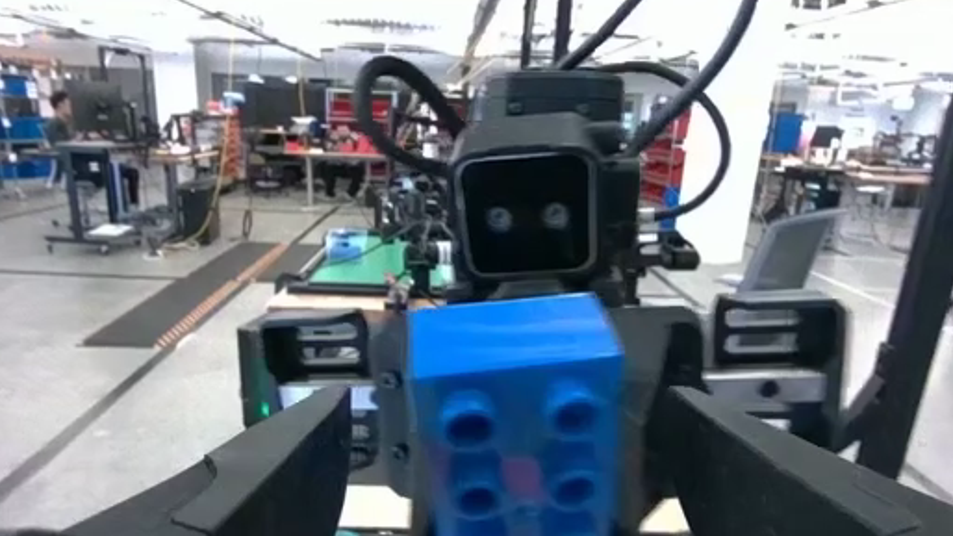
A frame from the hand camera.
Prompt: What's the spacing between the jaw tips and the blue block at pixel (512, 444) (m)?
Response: 0.006 metres

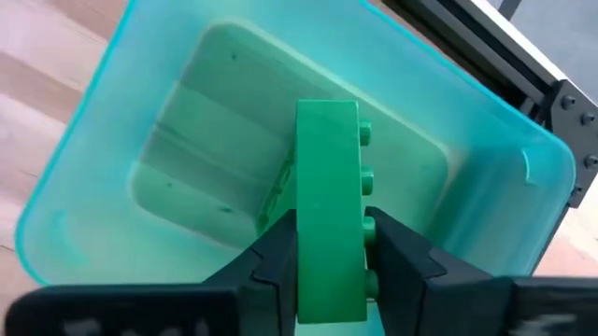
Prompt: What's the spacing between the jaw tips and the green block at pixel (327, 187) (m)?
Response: 0.024 metres

